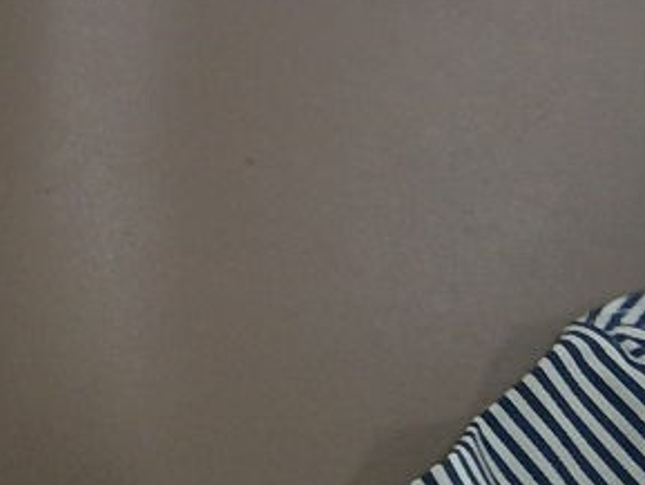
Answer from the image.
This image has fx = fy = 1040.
i need the depth for the surface at (110, 269)
Answer in a sentence. -> The surface at (110, 269) lies at roughly 0.293 meters from the camera.
From where this photo was taken, how far away is the surface at (199, 349)? Answer in a sentence. -> The surface at (199, 349) appears at a camera distance of 0.288 meters.
what is distance of the surface at (103, 182) to the camera
Answer in a sentence. -> Measured from the camera, the surface at (103, 182) is 0.305 meters away.
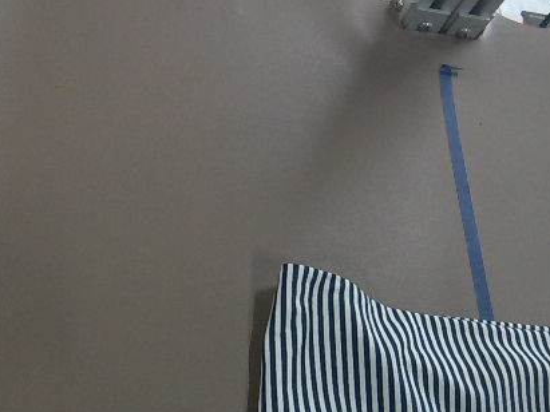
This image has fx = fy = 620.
i need the depth for the surface at (316, 4)
Answer in a sentence. -> The surface at (316, 4) lies at roughly 0.482 meters from the camera.
From where this photo was taken, how far away is the surface at (270, 170)? Answer in a sentence. -> The surface at (270, 170) appears at a camera distance of 0.407 meters.
what is distance of the surface at (7, 373) to the camera
Answer in a sentence. -> Measured from the camera, the surface at (7, 373) is 0.309 meters away.
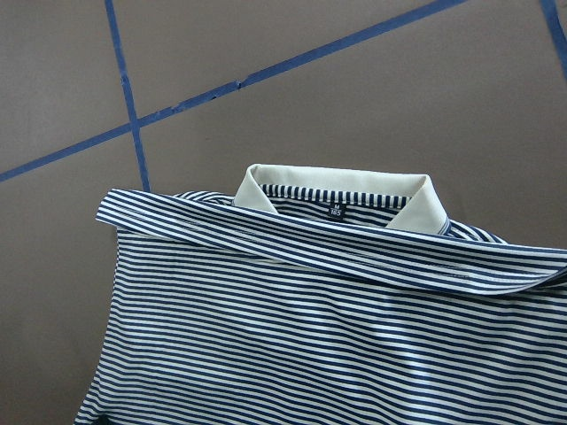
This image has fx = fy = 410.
i need the depth for the surface at (5, 85)
Answer in a sentence. -> The surface at (5, 85) lies at roughly 0.497 meters from the camera.
From where this photo was taken, how far away is the surface at (148, 27)? Answer in a sentence. -> The surface at (148, 27) appears at a camera distance of 0.437 meters.
what is distance of the surface at (535, 33) to the camera
Answer in a sentence. -> Measured from the camera, the surface at (535, 33) is 0.324 meters away.
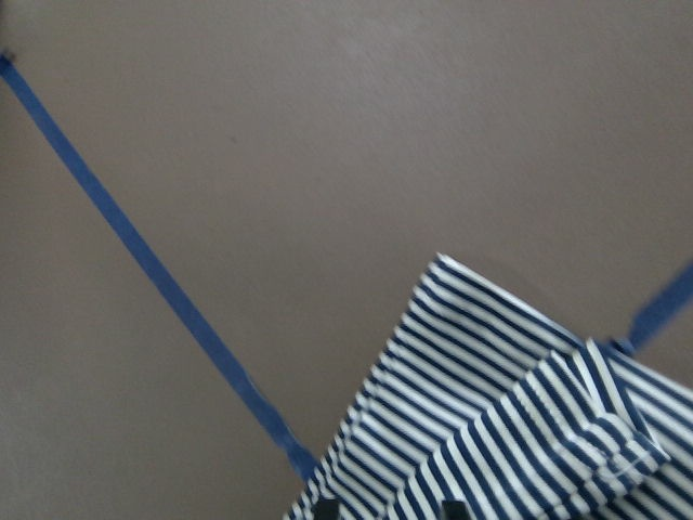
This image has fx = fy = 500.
i need the depth for the surface at (356, 405)
Answer in a sentence. -> The surface at (356, 405) lies at roughly 0.213 meters from the camera.
From where this photo was taken, how far away is the surface at (175, 47)? Answer in a sentence. -> The surface at (175, 47) appears at a camera distance of 0.276 meters.
what is distance of the surface at (42, 122) to the camera
Answer in a sentence. -> Measured from the camera, the surface at (42, 122) is 0.293 meters away.
